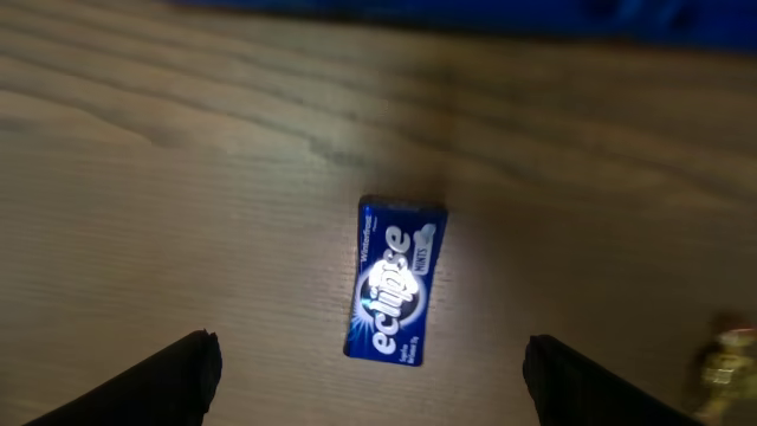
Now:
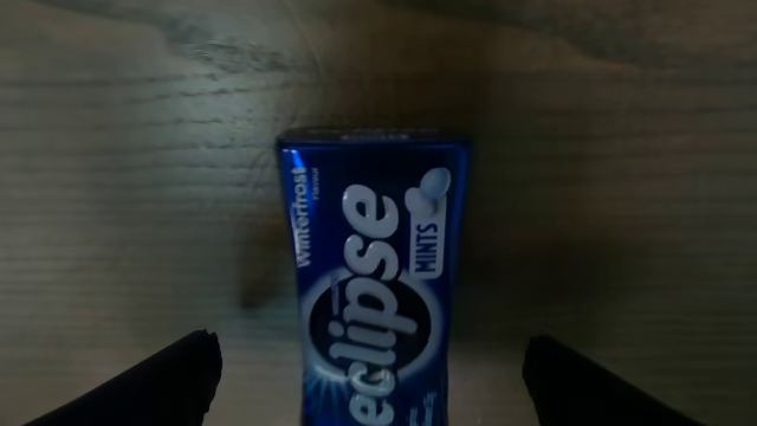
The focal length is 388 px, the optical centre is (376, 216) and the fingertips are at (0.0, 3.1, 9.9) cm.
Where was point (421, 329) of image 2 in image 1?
[414, 300]
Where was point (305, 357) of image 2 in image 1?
[355, 307]
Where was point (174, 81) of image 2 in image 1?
[311, 165]
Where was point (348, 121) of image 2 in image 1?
[390, 194]
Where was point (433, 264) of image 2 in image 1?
[423, 268]
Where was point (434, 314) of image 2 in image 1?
[422, 293]
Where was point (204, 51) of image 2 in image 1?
[327, 153]
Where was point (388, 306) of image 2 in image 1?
[399, 285]
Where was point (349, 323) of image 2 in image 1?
[380, 291]
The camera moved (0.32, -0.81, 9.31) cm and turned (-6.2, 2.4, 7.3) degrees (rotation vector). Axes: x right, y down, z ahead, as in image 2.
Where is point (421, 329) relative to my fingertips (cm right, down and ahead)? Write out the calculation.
In image 1: (414, 300)
Lens distortion: small
Corrected for the turn = (414, 300) rotated by (6.2, -2.4, -7.3) degrees = (405, 252)
Parallax in y = 252 - 329 = -77 px
Pixels from centre = 252 - 216 = 36 px
Depth = (focal length × move down - pixels from centre × move ahead) / parallax = (388 × (-0.81) - 36 × 9.31) / (-77) = (-314.28 - 335.16) / (-77) = -649.44 / (-77) = 8.4 cm
Right of the camera = (x - centre x) × depth / focal length = (421 - 376) × 8.4 / 388 = 1.0 cm
Down from the camera = (y - centre y) × depth / focal length = (329 - 216) × 8.4 / 388 = 2.4 cm
Offset = (right, down, depth) - fingertips = (1.0, 2.4, 8.4) - (0.0, 3.1, 9.9) = (1.0, -0.7, -1.5) cm
Is that point where the fingertips would close? maybe
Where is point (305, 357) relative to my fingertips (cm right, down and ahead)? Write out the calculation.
In image 1: (355, 307)
Lens distortion: small
Corrected for the turn = (355, 307) rotated by (6.2, -2.4, -7.3) degrees = (348, 267)
Parallax in y = 267 - 357 = -90 px
Pixels from centre = 267 - 216 = 51 px
Depth = (focal length × move down - pixels from centre × move ahead) / parallax = (388 × (-0.81) - 51 × 9.31) / (-90) = (-314.28 - 474.81) / (-90) = -789.09 / (-90) = 8.8 cm
Right of the camera = (x - centre x) × depth / focal length = (305 - 376) × 8.8 / 388 = -1.6 cm
Down from the camera = (y - centre y) × depth / focal length = (357 - 216) × 8.8 / 388 = 3.2 cm
Offset = (right, down, depth) - fingertips = (-1.6, 3.2, 8.8) - (0.0, 3.1, 9.9) = (-1.6, 0.1, -1.1) cm
Is that point where the fingertips would close? yes
